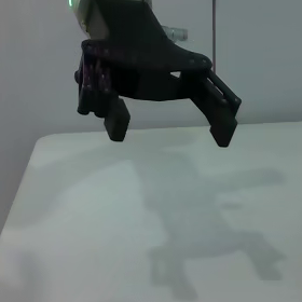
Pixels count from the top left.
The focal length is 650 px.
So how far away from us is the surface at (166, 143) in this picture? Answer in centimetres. approx. 73.8 cm
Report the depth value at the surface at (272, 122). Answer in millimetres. approx. 825 mm
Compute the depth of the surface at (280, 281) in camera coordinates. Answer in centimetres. approx. 45.8 cm
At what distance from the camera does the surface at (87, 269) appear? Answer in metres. approx. 0.480 m
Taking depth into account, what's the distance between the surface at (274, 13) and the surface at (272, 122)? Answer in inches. approx. 5.4 in
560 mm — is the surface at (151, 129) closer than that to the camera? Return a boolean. false
